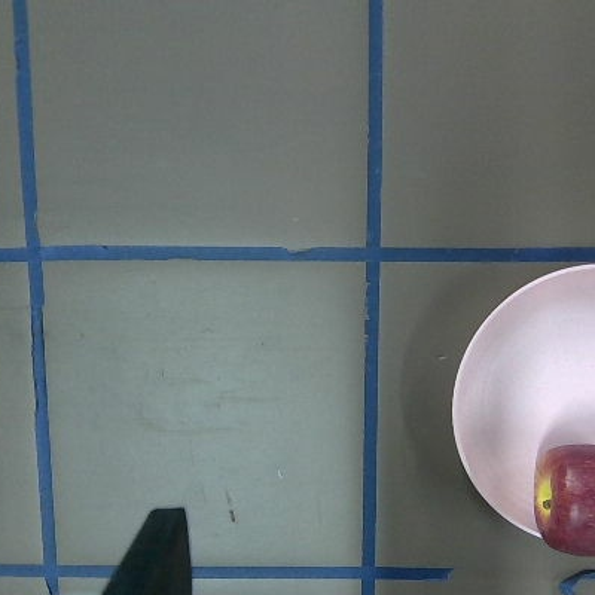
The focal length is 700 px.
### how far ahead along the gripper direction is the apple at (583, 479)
Roughly 269 millimetres

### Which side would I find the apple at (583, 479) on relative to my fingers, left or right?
Right

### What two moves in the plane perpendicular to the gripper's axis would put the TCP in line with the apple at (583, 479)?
Right 132 millimetres / down 97 millimetres

